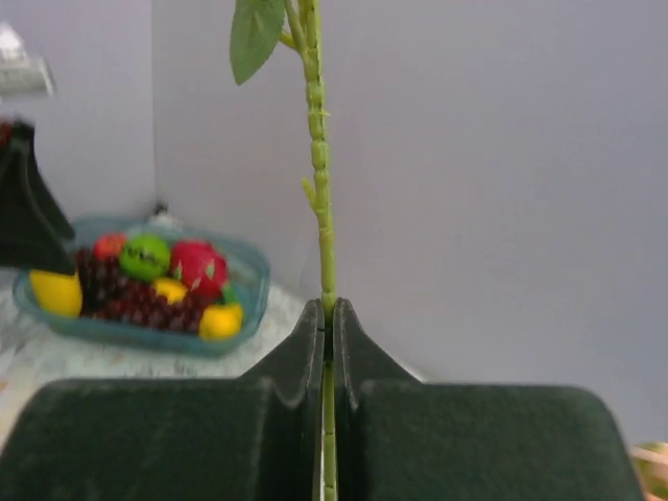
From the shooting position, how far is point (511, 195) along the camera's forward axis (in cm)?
56.2

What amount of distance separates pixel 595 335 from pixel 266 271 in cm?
53.9

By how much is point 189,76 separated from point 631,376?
2.857 ft

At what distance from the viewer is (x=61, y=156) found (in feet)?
2.260

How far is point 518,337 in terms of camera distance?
2.147 feet

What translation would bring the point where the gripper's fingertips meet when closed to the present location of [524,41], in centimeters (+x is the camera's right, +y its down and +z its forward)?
(22.3, -26.9, 32.4)

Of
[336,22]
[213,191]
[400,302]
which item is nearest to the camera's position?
[336,22]

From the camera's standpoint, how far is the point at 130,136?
0.795 metres

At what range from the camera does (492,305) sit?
651 millimetres

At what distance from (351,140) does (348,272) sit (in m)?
0.246

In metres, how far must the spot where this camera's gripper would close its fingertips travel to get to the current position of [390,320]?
0.638

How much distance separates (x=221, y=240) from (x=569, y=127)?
597 mm

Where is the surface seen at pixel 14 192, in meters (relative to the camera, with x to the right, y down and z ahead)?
(-0.249, -0.049, 0.315)

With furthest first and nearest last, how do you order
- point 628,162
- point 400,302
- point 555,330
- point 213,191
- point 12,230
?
point 213,191
point 400,302
point 555,330
point 628,162
point 12,230

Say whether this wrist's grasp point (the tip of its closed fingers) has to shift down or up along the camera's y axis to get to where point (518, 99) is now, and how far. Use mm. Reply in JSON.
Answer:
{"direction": "up", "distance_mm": 212}

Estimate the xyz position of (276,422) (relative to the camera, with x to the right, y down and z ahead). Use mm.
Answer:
(-6, 17, 42)

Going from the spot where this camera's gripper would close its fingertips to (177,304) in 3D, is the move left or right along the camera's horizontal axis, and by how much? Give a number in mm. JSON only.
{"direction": "left", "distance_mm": 244}

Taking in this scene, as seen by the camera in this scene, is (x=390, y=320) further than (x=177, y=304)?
Yes

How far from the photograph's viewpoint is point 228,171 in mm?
800

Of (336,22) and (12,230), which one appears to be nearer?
(12,230)

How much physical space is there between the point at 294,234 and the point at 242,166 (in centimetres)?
16.2

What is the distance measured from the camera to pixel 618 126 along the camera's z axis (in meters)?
0.467

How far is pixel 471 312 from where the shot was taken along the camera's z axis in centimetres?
67.7

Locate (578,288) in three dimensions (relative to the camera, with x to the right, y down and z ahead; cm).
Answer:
(34.4, 4.7, 57.3)

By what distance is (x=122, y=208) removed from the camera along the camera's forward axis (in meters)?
0.869

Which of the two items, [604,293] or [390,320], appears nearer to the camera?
[604,293]

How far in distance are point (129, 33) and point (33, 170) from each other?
412mm
